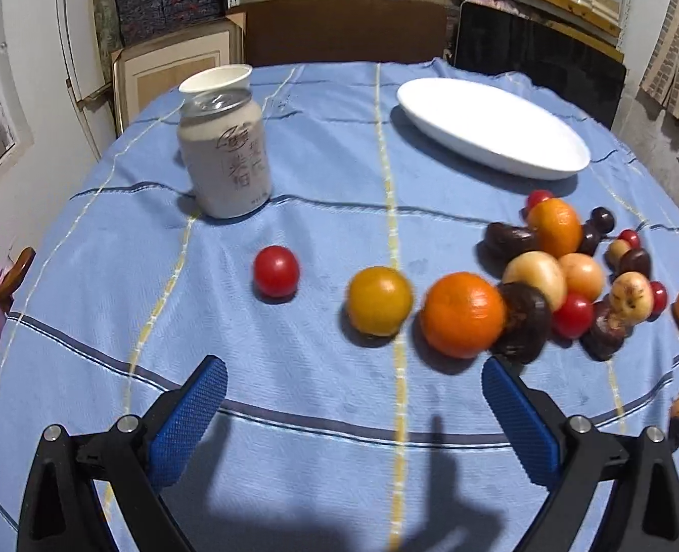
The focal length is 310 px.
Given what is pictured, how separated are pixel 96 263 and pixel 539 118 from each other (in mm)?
567

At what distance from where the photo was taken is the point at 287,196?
0.810 ft

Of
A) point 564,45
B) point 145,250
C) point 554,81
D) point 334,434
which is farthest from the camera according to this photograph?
point 554,81

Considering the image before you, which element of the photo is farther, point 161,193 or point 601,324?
point 161,193

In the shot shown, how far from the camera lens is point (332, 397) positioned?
0.15 metres

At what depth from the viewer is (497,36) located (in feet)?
6.24

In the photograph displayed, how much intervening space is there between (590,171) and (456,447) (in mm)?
412

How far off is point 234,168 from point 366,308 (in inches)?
5.17

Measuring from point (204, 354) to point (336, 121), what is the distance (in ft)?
0.99

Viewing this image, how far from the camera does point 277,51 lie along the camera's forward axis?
1.00 m

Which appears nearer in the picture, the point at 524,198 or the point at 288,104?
the point at 524,198

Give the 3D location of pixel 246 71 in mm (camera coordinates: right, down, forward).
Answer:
(-93, -198, 246)

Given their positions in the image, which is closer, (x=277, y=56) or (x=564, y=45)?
(x=277, y=56)

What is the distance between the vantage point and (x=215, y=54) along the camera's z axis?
0.94 metres

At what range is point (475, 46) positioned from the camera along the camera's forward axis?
2204 mm

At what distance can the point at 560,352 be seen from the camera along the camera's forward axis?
0.526 ft

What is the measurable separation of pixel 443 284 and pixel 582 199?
26.5cm

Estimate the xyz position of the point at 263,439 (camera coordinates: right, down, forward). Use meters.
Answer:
(-0.038, 0.081, 0.136)

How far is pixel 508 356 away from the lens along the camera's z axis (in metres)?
0.15

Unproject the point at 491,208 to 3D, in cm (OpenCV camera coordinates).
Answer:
(13.1, -5.9, 24.3)

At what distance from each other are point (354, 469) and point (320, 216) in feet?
0.57

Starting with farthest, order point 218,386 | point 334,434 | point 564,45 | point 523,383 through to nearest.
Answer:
point 564,45, point 334,434, point 218,386, point 523,383

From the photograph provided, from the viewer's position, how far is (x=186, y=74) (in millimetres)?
970
